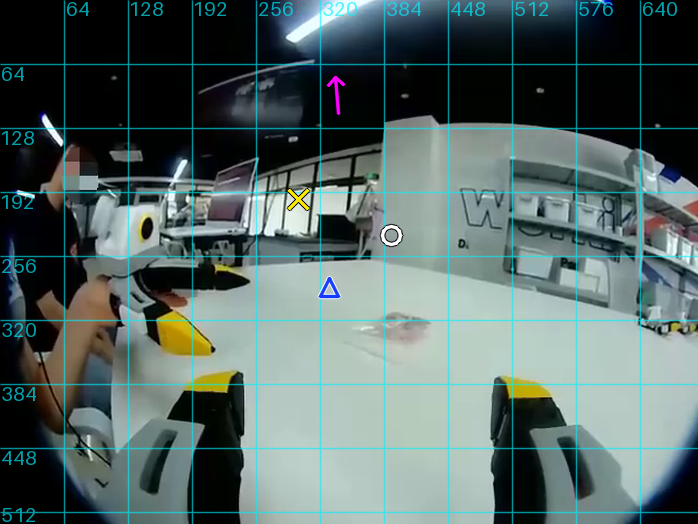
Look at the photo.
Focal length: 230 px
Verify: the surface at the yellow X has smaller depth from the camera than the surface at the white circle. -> no
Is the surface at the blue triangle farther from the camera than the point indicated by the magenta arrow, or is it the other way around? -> the point indicated by the magenta arrow
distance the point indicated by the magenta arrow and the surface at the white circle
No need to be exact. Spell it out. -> eight feet
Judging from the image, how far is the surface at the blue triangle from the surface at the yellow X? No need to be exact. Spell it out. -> sixteen feet
